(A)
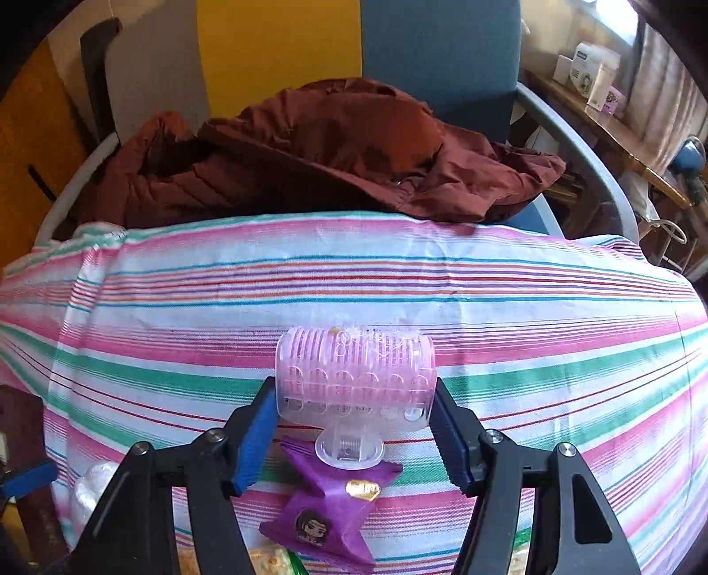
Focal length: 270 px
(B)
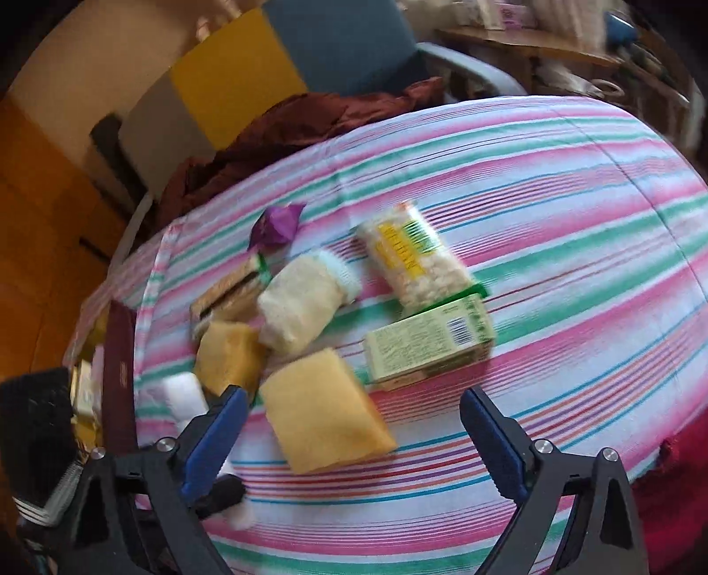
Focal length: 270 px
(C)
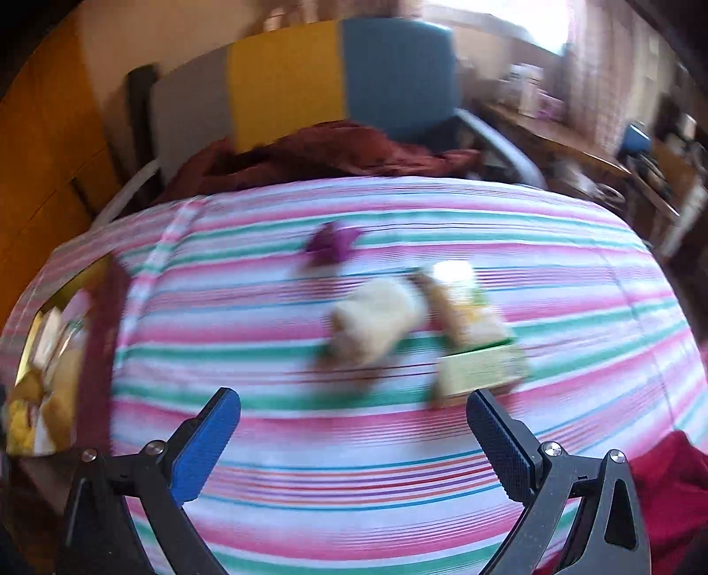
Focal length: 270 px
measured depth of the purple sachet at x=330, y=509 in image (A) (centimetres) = 8.8
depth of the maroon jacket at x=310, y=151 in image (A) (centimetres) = 22.3
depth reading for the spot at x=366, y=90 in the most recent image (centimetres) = 63.7
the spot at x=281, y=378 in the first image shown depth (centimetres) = 11.0
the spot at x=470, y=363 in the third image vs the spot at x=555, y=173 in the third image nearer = spot at x=470, y=363 in the third image
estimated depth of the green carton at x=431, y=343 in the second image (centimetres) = 14.0
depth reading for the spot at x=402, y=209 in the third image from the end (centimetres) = 20.4
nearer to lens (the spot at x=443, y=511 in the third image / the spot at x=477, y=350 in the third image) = spot at x=443, y=511 in the third image
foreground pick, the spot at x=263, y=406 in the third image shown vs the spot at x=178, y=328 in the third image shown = spot at x=263, y=406 in the third image shown
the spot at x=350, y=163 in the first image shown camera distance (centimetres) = 22.7
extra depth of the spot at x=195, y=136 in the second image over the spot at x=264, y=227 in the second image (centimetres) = 43.6
